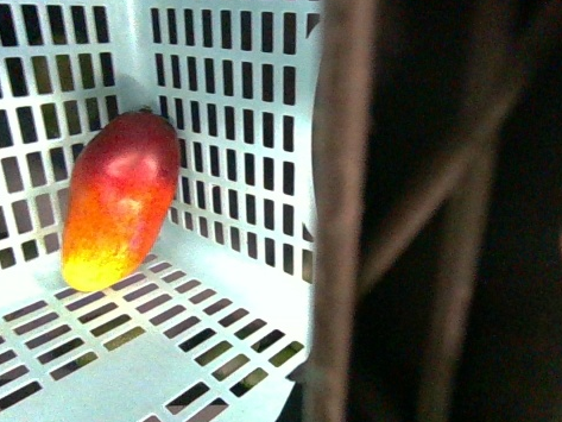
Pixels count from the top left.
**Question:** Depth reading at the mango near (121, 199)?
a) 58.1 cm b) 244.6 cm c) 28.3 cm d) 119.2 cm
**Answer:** c

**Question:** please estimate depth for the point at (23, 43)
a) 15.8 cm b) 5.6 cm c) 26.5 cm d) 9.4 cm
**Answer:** c

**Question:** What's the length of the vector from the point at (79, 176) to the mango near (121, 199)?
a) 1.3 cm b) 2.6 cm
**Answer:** b

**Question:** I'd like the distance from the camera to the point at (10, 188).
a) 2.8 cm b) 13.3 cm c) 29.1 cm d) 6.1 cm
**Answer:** c

